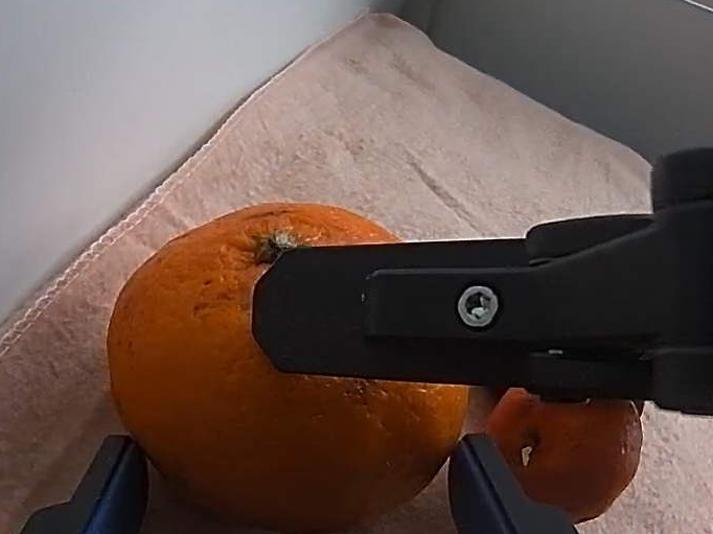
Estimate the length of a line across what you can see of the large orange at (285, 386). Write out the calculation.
Actual size ≈ 6.3 cm
Edges: (208, 222), (352, 528)
Size in pixels = √((352 - 208)² + (528 - 222)²) = 338 px
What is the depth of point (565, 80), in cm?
45.8
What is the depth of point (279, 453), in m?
0.10
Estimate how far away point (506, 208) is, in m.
0.25
